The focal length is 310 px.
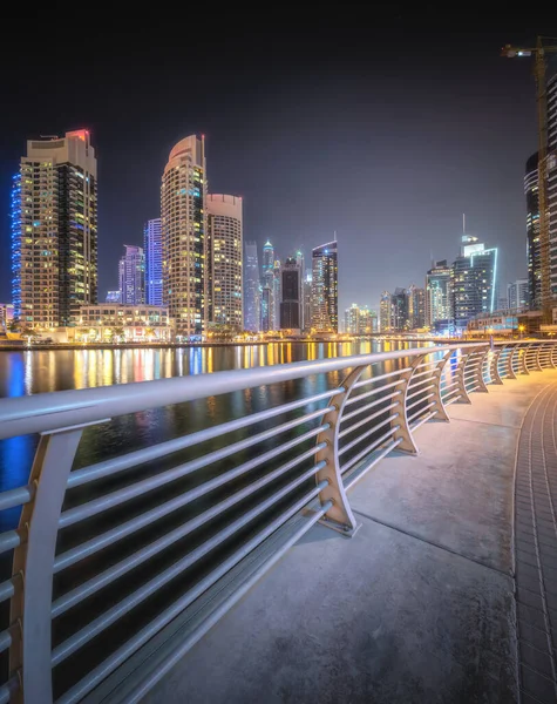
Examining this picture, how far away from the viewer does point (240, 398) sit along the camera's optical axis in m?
16.3

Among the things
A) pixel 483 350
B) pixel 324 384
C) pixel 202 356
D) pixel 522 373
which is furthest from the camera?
pixel 202 356

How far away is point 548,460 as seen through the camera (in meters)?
3.10

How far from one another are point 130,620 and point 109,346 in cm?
8447

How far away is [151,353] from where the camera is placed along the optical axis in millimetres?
58250

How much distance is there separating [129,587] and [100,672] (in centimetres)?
274

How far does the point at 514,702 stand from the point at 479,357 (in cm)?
588

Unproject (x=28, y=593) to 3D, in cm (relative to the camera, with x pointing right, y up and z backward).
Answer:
(-69, -67, -85)

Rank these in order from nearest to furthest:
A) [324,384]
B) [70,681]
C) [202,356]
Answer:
1. [70,681]
2. [324,384]
3. [202,356]

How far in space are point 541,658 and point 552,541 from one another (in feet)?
3.10

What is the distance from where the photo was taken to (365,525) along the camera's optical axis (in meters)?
2.12

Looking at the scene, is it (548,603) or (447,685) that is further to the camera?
(548,603)

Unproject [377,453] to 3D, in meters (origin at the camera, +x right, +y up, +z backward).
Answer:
(0.98, -1.01, -3.05)

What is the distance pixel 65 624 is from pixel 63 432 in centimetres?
309

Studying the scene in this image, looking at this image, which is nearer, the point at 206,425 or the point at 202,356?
the point at 206,425

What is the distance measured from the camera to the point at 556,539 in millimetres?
1962

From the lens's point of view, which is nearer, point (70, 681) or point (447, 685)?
point (447, 685)

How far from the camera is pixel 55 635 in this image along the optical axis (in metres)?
2.50

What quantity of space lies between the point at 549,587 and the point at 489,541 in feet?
1.15

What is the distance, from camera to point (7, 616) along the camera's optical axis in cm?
273

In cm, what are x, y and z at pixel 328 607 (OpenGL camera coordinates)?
(25, -125, -151)

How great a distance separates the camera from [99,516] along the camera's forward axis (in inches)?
179

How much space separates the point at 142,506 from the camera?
4793 mm
